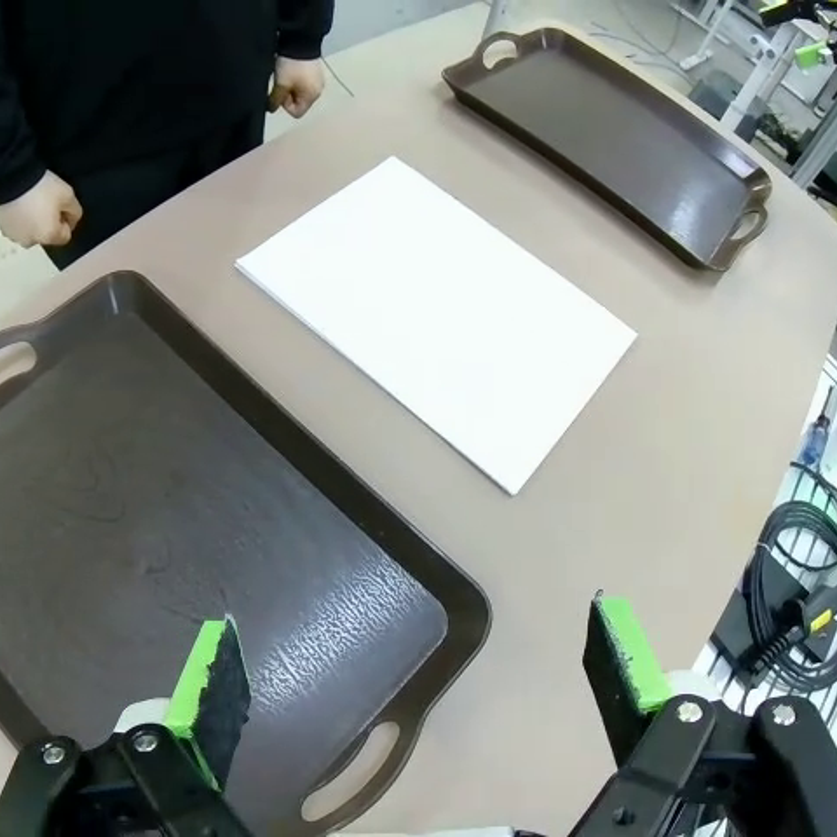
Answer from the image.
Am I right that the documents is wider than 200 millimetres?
Yes.
